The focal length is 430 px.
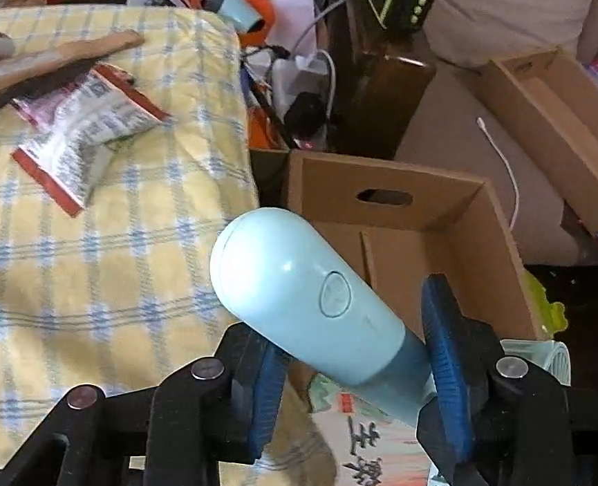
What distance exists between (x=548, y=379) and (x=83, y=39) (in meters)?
0.416

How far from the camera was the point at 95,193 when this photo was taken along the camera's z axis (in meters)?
0.249

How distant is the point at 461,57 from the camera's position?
0.770 m

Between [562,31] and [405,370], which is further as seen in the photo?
[562,31]

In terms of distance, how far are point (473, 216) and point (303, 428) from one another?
0.360 m

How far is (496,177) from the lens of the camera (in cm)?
62.2

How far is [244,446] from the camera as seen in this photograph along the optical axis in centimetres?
7.4

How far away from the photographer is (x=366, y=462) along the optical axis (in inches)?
14.39

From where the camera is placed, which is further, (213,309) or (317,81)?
(317,81)

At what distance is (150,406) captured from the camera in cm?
8.3

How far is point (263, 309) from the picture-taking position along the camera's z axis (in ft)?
0.262

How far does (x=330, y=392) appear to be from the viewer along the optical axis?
1.318 feet

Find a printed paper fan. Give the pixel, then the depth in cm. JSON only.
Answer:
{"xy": [368, 453], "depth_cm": 37.0}

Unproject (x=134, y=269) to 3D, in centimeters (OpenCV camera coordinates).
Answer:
(-9.3, 1.7, 22.8)

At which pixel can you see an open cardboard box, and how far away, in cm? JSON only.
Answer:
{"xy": [451, 218], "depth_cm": 52.2}

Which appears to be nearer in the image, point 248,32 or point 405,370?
point 405,370

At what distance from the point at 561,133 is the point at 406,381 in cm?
67.2

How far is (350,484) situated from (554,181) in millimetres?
594

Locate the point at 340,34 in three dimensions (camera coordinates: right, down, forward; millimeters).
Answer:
(59, -323, 605)
